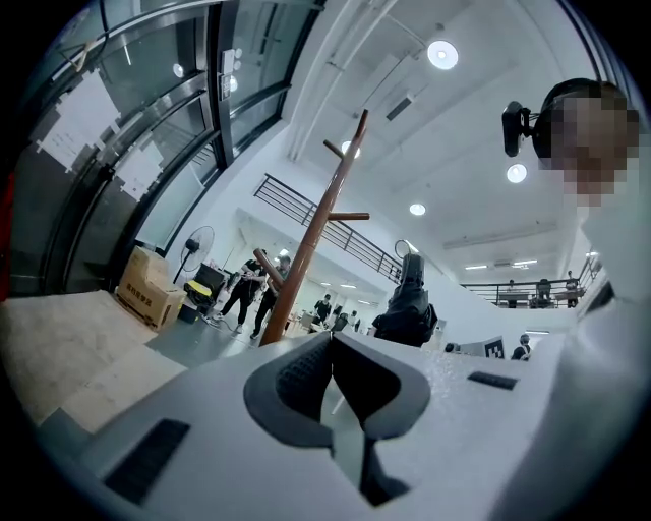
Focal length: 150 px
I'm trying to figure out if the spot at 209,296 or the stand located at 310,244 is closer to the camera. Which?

The stand located at 310,244 is closest.

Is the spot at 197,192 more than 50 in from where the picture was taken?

yes

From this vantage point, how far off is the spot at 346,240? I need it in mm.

4683 mm, roughly.

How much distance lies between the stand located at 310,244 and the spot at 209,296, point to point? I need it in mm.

Looks like 2377 mm.

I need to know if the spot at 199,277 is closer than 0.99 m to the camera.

no

